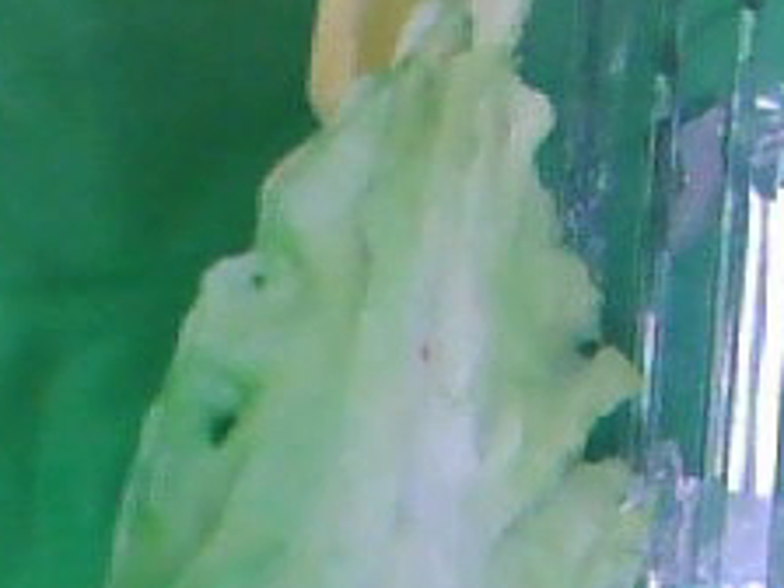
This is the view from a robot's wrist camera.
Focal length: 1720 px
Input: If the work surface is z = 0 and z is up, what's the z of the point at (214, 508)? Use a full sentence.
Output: The point at (214, 508) is 8.7 centimeters above the work surface.
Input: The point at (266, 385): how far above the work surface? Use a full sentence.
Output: The point at (266, 385) is 8.6 centimeters above the work surface.
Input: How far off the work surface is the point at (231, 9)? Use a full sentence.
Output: Relative to the work surface, the height of the point at (231, 9) is 0.0 centimeters.
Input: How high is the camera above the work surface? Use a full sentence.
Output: The lens's height over the work surface is 22.6 centimeters.
